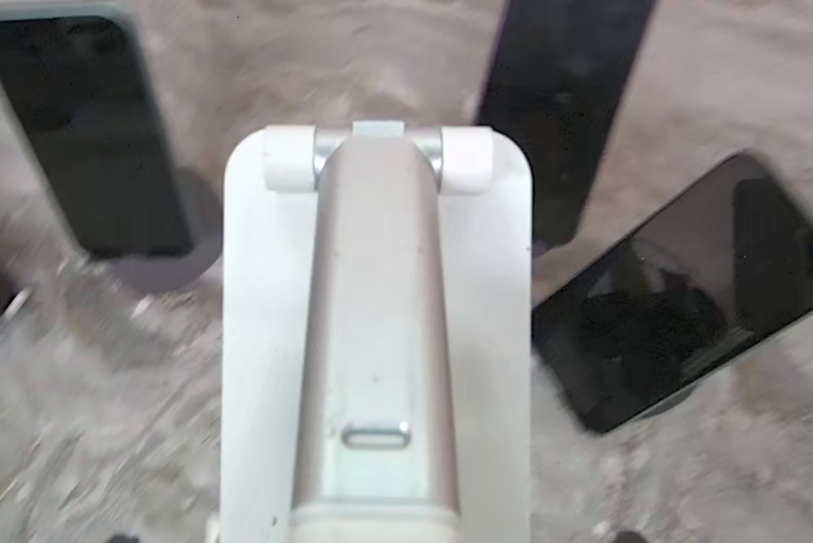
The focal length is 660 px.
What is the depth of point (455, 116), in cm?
46.2
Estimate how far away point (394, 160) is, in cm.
12.2
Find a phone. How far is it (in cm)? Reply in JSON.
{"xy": [725, 268], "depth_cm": 30.4}
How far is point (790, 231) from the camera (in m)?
0.287
